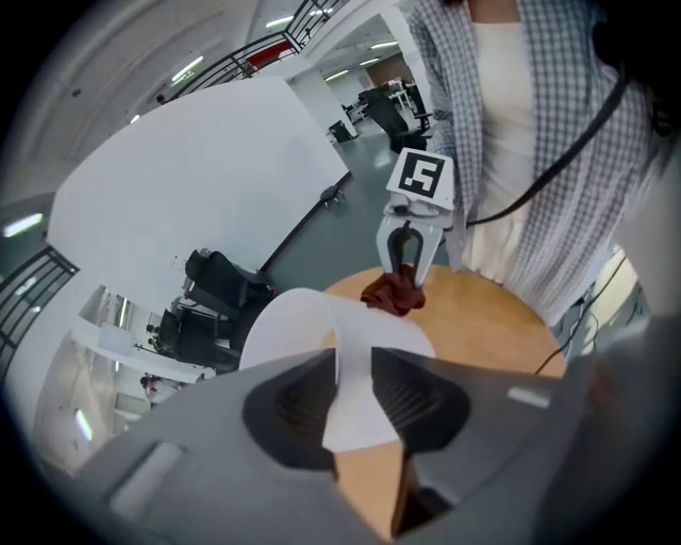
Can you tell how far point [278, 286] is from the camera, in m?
2.03
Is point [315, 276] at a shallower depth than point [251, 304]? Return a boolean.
False
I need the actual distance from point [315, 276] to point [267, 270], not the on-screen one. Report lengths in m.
1.01
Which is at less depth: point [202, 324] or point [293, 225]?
point [202, 324]
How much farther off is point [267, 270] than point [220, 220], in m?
0.63
